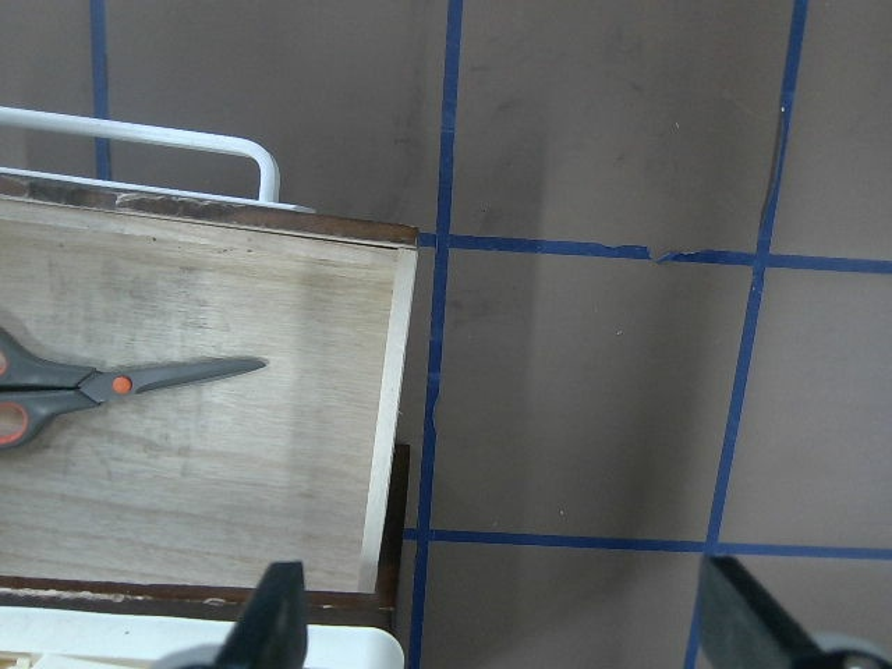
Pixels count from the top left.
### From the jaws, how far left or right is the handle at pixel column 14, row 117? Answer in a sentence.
The side offset from the fingertips to the handle at pixel column 14, row 117 works out to 9.0 inches left.

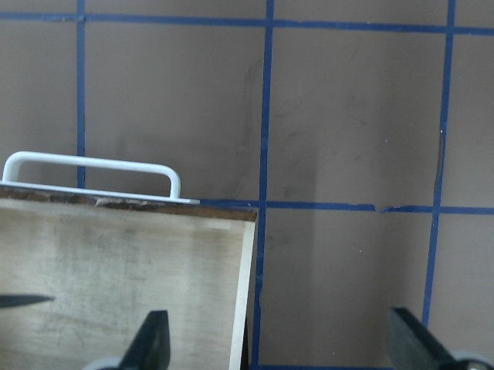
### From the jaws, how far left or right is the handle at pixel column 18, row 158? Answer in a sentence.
The side offset from the fingertips to the handle at pixel column 18, row 158 works out to 9.1 inches left.

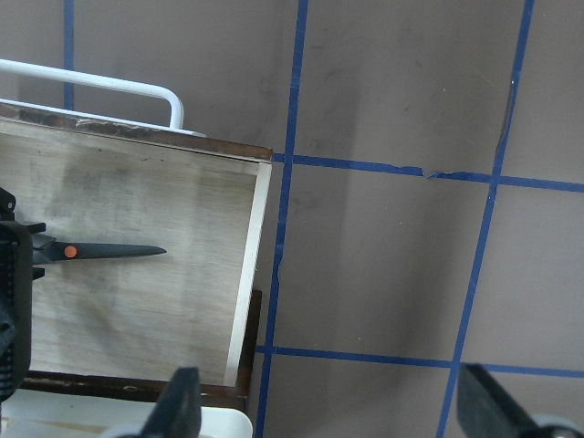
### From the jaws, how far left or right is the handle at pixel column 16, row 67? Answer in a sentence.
The side offset from the fingertips to the handle at pixel column 16, row 67 works out to 8.7 inches left.

